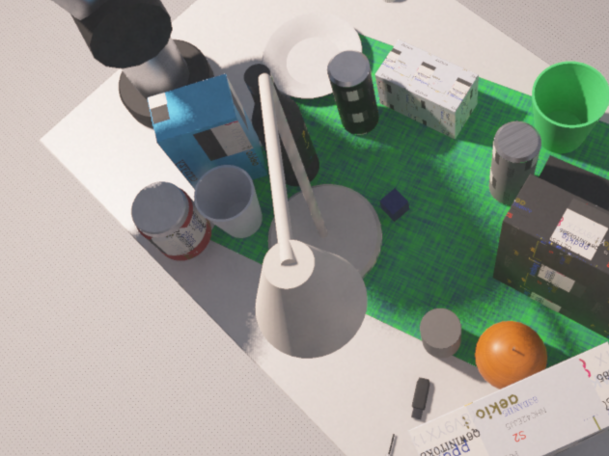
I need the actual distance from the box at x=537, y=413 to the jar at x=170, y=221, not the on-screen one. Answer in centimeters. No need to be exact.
about 51 cm

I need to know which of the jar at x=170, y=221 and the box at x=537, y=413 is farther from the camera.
the jar

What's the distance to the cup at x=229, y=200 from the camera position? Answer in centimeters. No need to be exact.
about 101 cm

